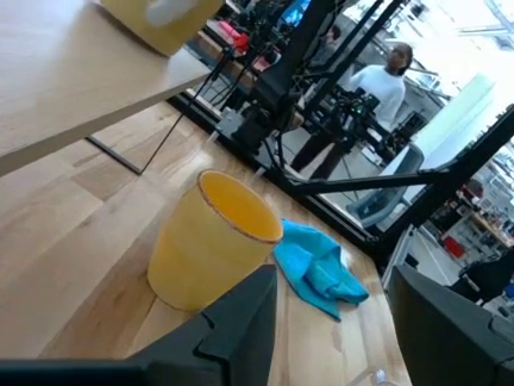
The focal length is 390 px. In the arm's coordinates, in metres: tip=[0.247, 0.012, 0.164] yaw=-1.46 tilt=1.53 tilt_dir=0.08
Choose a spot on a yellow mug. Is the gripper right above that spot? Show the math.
Yellow mug: pixel (221, 232)
Where the gripper would land: below the image
Gap right in the image ≈ -0.016 m
Gap up in the image ≈ 0.174 m
Image right, in the arm's axes = (cos(yaw), sin(yaw)) = (cos(-1.46), sin(-1.46)) = (0.111, -0.994)
Image up, in the arm's axes = (-sin(yaw), cos(yaw)) = (0.994, 0.111)
Move = gap right × image right + gap up × image up = -0.016 × (0.111, -0.994) + 0.174 × (0.994, 0.111) = (0.171, 0.035) m
Goal = tip + move = (0.247, 0.012) + (0.171, 0.035) = (0.418, 0.047) m
Length of the move = √(0.171² + 0.035²) = 0.175 m
Lined up (within 0.02 m)? 0.175 ≥ 0.02, so no
